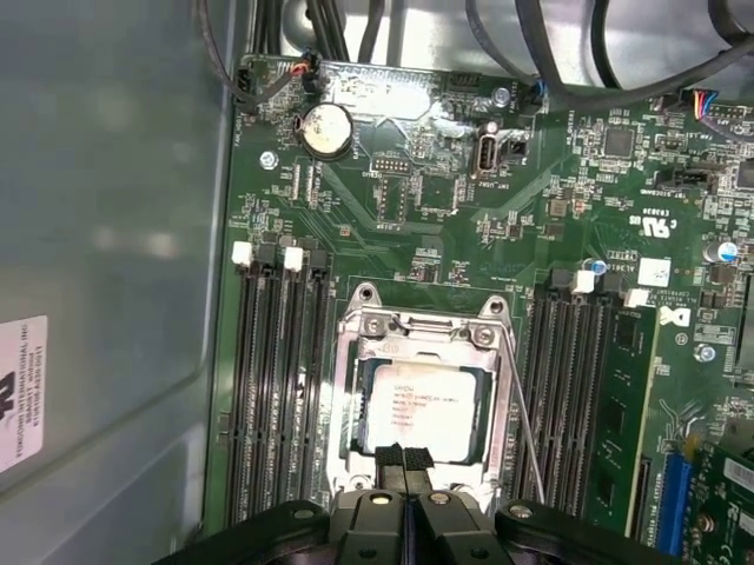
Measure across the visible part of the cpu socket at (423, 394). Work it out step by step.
Actual span ~ 7.6 cm
Endpoints: (333, 386), (508, 403)
Span in the image = sqrt((508 - 333)**2 + (403 - 386)**2) = 176 px
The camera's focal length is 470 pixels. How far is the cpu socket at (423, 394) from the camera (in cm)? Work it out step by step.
Distance from the camera = focal length * actual span / span in the image = 470 * 7.6 / 176 = 20.3 cm
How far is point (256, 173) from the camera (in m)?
0.199
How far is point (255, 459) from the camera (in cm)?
20.5
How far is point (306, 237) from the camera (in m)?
0.201
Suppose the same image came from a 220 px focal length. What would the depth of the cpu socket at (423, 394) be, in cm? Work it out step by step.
Distance from the camera = focal length * actual span / span in the image = 220 * 7.6 / 176 = 9.5 cm
